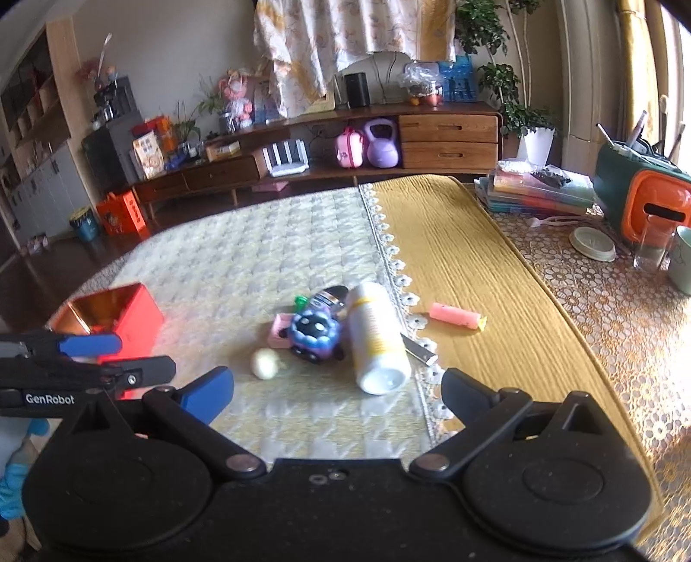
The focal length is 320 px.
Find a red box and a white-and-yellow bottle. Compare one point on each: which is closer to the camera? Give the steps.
Red box: pixel (121, 215), depth ≈ 204.4 cm
White-and-yellow bottle: pixel (382, 365), depth ≈ 24.4 cm
Comparison: 24.4 < 204.4
Closer to the camera: white-and-yellow bottle
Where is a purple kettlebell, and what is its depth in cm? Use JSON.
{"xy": [382, 153], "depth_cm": 154.4}
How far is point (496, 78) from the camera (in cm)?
121.0
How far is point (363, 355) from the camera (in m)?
0.26
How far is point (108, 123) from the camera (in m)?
1.69
